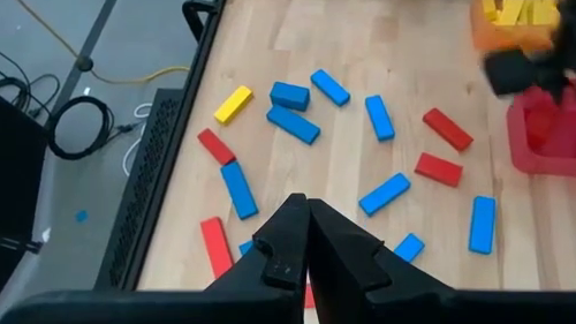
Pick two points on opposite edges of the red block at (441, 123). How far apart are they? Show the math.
Real span ≈ 7.7 cm
Edge pixels: (427, 112), (467, 145)
Span in pixels = sqrt((467 - 427)^2 + (145 - 112)^2) = 52 px
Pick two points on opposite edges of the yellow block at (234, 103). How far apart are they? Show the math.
Real span ≈ 7.5 cm
Edge pixels: (219, 120), (248, 88)
Span in pixels = sqrt((248 - 219)^2 + (120 - 88)^2) = 43 px
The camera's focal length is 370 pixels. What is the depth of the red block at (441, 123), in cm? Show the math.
Distance = focal length * real span / span in pixels = 370 * 7.7 / 52 = 54.8 cm
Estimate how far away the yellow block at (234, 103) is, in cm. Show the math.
Distance = focal length * real span / span in pixels = 370 * 7.5 / 43 = 64.5 cm
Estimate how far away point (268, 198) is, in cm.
57.6
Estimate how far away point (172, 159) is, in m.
0.624
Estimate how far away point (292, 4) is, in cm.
75.0
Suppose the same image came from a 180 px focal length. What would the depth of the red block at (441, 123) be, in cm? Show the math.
Distance = focal length * real span / span in pixels = 180 * 7.7 / 52 = 26.7 cm
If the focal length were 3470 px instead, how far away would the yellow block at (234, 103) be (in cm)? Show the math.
Distance = focal length * real span / span in pixels = 3470 * 7.5 / 43 = 605.2 cm
